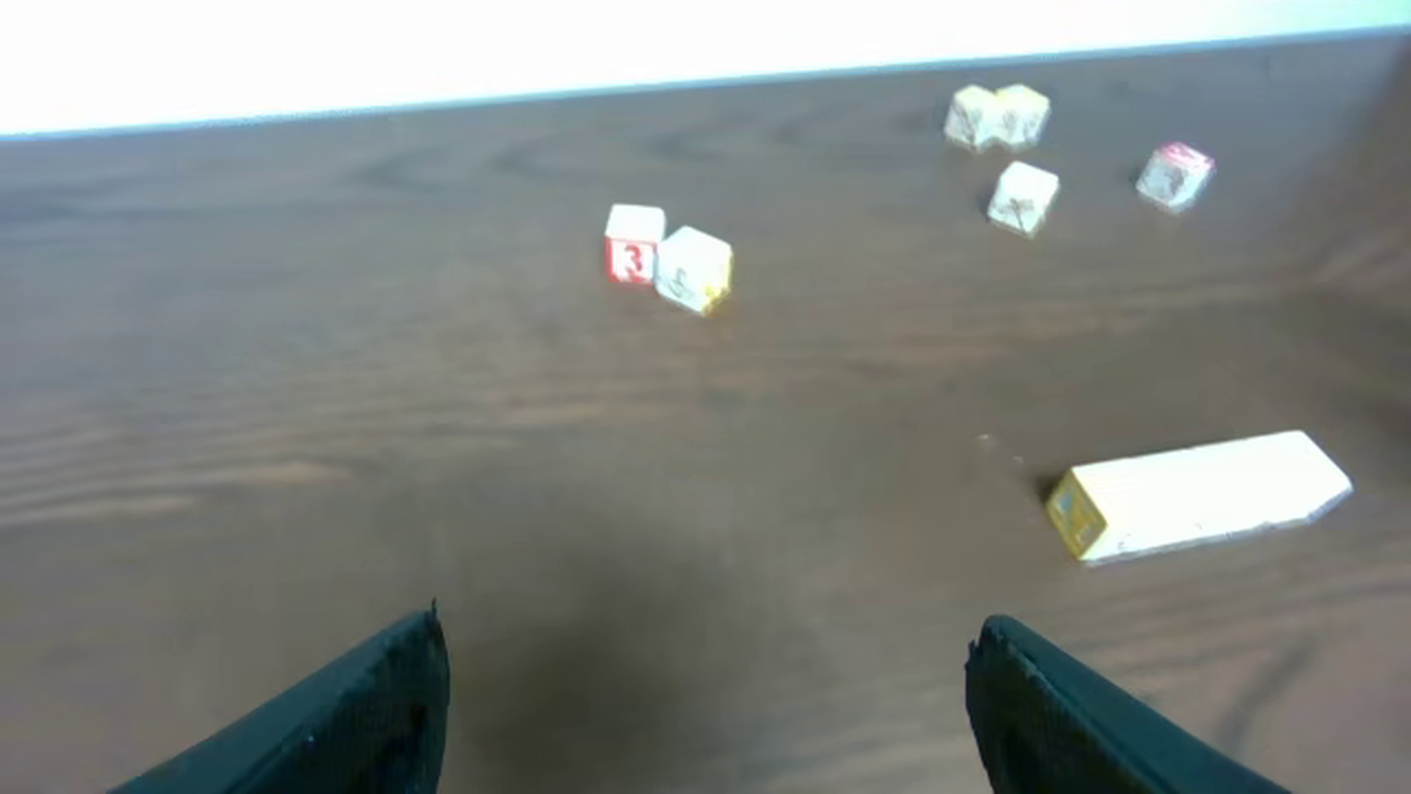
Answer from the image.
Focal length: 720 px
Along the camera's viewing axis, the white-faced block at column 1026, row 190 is 44.7 centimetres out.
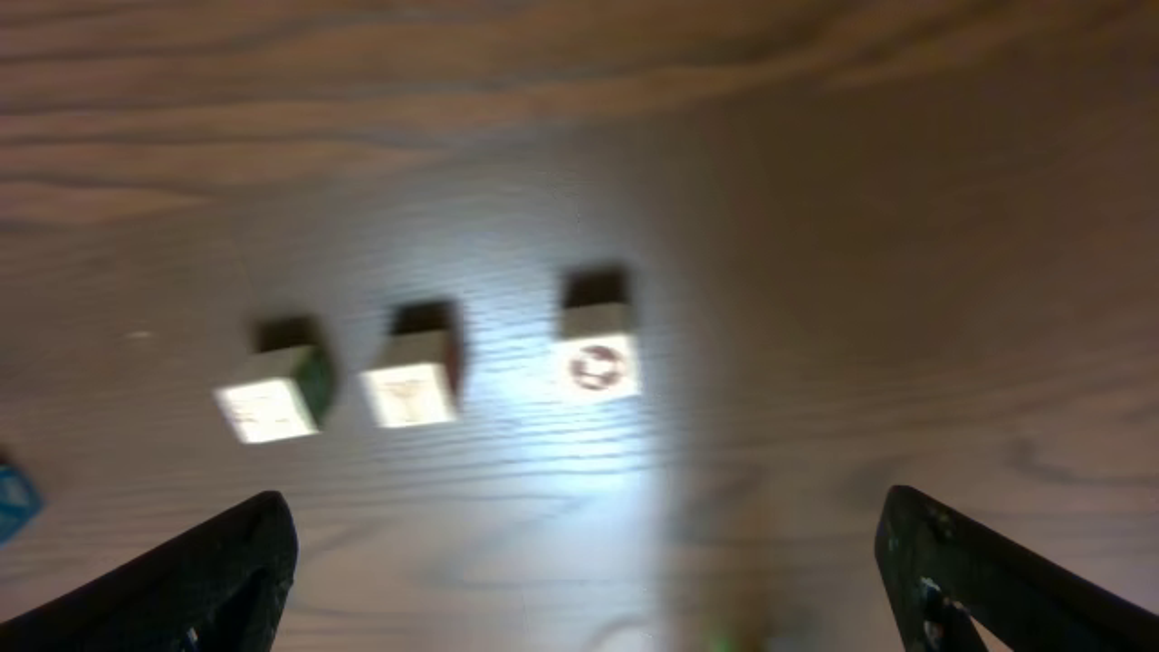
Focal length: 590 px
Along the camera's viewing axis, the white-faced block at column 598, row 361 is 23.3 centimetres out.
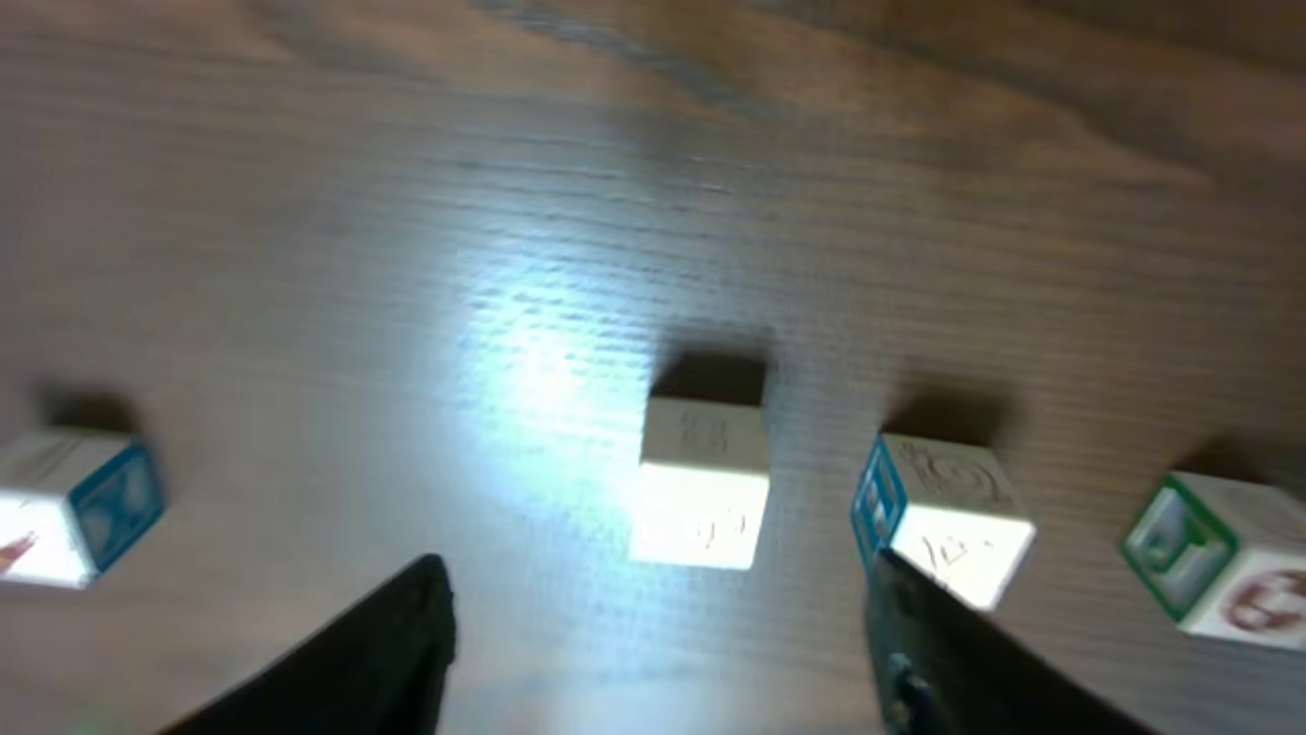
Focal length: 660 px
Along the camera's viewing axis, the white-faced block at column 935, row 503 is 15.3 centimetres out.
